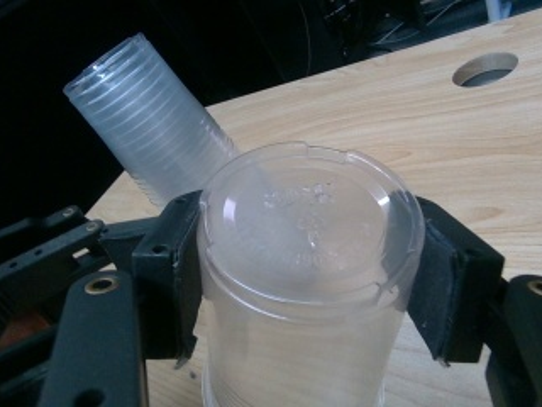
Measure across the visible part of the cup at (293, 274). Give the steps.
Actual size ≈ 4.6 cm
Edges: (202, 274), (414, 274)
Apparent size = 414 - 202 = 212 px
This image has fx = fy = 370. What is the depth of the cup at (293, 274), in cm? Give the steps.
Distance from the camera = focal length · actual size / apparent size = 370 · 4.6 / 212 = 8.0 cm
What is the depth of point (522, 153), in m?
0.24
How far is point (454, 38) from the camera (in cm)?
38.4
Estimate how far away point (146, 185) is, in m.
0.20
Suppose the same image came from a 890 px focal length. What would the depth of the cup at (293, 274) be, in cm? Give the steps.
Distance from the camera = focal length · actual size / apparent size = 890 · 4.6 / 212 = 19.3 cm
